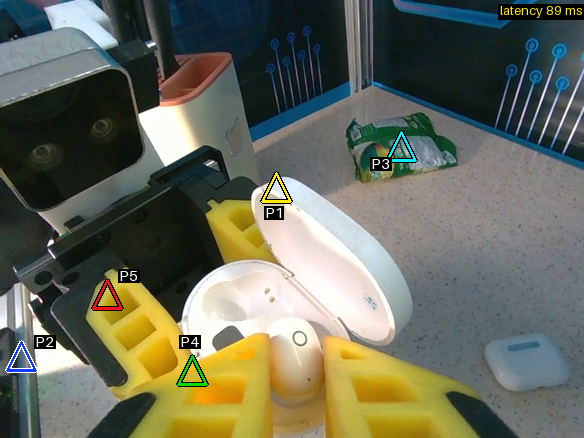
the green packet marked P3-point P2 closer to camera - point P2
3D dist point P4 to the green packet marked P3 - 0.511 m
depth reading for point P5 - 0.114 m
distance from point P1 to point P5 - 0.066 m
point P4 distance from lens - 0.072 m
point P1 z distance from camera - 0.100 m
